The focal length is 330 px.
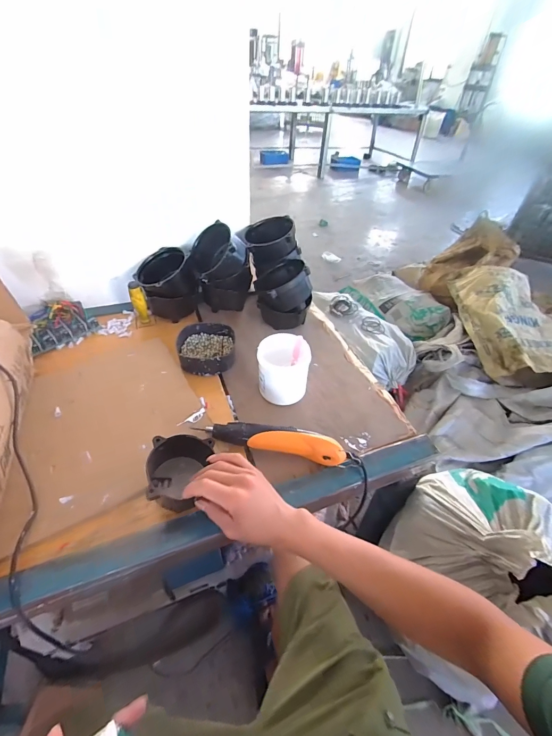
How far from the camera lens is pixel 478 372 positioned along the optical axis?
1.645 m

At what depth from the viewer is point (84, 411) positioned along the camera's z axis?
60.7 centimetres

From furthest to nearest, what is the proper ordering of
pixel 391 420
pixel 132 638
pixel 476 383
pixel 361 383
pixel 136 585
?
1. pixel 476 383
2. pixel 132 638
3. pixel 136 585
4. pixel 361 383
5. pixel 391 420

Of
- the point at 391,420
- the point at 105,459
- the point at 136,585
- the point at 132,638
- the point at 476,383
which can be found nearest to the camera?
the point at 105,459

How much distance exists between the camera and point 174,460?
52.4 cm

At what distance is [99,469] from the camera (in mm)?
531

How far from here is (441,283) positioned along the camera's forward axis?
1.995m

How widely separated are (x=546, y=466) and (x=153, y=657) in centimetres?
142.1

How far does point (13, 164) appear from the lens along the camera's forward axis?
62.7cm

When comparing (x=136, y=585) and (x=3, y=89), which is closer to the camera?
(x=3, y=89)

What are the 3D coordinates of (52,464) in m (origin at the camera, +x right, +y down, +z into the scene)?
(-0.354, 0.153, 0.531)

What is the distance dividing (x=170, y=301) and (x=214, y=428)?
1.259ft

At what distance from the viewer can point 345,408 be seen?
0.658 meters

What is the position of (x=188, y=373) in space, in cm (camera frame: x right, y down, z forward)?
(-17.9, 1.0, 68.3)

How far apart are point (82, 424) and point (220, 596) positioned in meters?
0.751

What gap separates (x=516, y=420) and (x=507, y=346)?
0.334 metres

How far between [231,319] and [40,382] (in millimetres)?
429

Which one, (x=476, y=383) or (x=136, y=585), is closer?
(x=136, y=585)

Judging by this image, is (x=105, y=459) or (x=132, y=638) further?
(x=132, y=638)

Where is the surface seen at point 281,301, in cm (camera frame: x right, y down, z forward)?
(1.2, -14.7, 73.6)

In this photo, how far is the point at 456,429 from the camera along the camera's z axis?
135.2cm

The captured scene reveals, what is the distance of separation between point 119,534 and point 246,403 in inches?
11.71

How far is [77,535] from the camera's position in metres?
0.461
